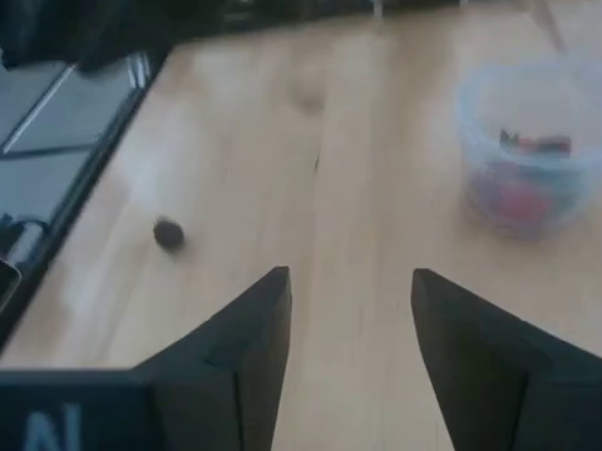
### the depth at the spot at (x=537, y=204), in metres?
0.249 metres.

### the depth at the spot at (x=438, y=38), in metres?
0.461 metres.

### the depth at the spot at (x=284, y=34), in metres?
0.556 metres.

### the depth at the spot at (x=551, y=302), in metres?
0.240 metres.

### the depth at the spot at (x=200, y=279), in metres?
0.316 metres.

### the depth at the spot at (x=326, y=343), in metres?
0.259 metres.

